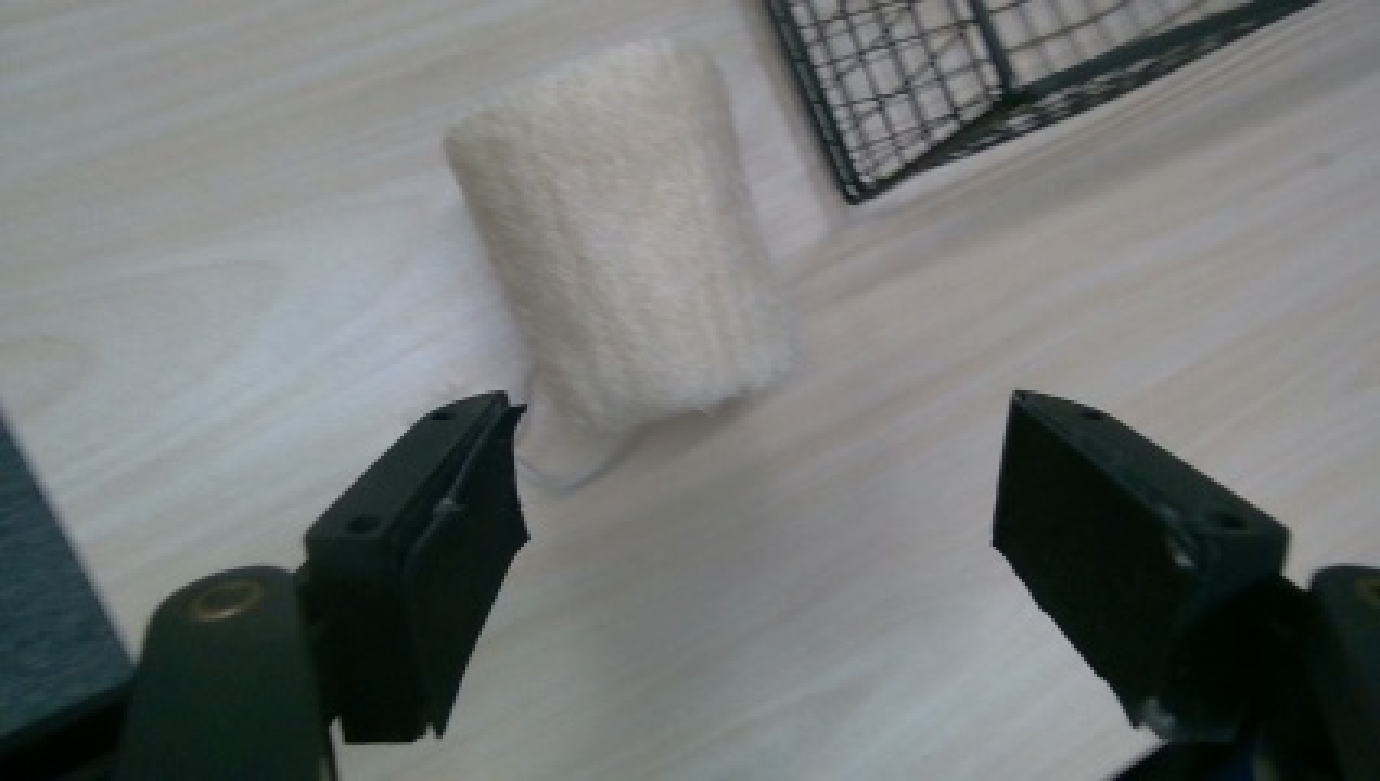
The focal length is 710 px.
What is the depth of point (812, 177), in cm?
21.4
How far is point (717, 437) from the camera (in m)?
0.207
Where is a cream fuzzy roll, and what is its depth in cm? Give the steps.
Position in the image: (597, 154)
Opposite edges: (567, 70), (693, 408)
Apparent span = √((693 - 567)² + (408 - 70)²) = 361 px
Actual span ≈ 7.2 cm
Distance = focal length × actual span / apparent span = 710 × 7.2 / 361 = 14.2 cm
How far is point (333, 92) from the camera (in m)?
0.188
